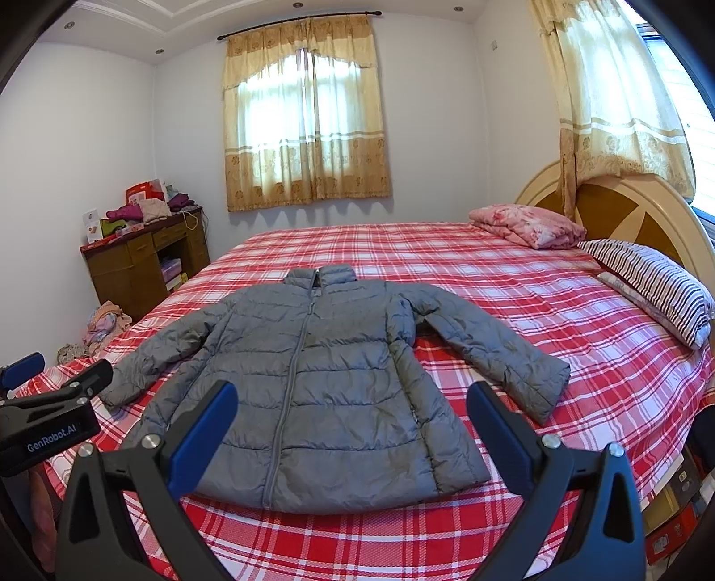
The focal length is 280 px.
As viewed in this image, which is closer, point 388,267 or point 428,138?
point 388,267

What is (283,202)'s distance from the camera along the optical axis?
7.748ft

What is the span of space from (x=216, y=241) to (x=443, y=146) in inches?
96.03

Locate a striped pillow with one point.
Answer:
(657, 286)

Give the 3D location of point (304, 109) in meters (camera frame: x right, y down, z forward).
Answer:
(-0.404, -1.746, 1.973)

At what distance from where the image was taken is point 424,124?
204.0 cm

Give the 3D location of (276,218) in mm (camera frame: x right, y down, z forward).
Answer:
(-700, -838, 2491)

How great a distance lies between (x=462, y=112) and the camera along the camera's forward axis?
1949mm

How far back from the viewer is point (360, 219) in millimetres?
2486

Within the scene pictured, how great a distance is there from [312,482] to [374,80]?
107.22 inches

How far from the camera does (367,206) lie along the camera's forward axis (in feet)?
7.975

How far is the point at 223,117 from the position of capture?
1.970 metres

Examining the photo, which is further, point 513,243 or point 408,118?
point 408,118

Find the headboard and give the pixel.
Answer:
(626, 210)

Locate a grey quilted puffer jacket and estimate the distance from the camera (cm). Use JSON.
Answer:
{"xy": [313, 385], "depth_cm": 40.7}

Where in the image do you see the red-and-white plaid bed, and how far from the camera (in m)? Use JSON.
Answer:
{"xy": [514, 277], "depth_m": 0.778}

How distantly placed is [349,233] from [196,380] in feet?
3.822

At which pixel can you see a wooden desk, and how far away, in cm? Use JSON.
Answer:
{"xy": [143, 259], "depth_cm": 159.0}

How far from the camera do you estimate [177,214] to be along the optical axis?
200.7 cm

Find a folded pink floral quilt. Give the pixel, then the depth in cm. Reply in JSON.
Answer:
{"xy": [532, 226], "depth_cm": 106.4}

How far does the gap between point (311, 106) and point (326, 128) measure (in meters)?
0.265

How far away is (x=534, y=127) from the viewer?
4.291ft

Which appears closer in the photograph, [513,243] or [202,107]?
[513,243]
